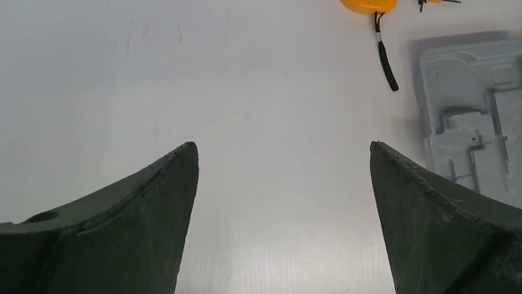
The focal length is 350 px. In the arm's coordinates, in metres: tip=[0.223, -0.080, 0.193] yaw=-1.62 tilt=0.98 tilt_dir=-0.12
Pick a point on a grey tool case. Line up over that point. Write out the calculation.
Grey tool case: pixel (495, 100)
Spot straight below the gripper: (268, 147)
Gap right in the picture ≈ 0.222 m
Gap up in the picture ≈ 0.042 m
Picture right, in the arm's axes = (cos(yaw), sin(yaw)) = (cos(-1.62), sin(-1.62)) = (-0.049, -0.999)
Picture up, in the arm's axes = (-sin(yaw), cos(yaw)) = (0.999, -0.049)
Move = gap right × picture right + gap up × picture up = 0.222 × (-0.049, -0.999) + 0.042 × (0.999, -0.049) = (0.031, -0.224) m
New position = tip + move = (0.223, -0.080) + (0.031, -0.224) = (0.254, -0.304) m
Distance to move = √(0.031² + (-0.224)²) = 0.226 m
Lined up to begin with (within 0.02 m)? 0.226 ≥ 0.02, so no
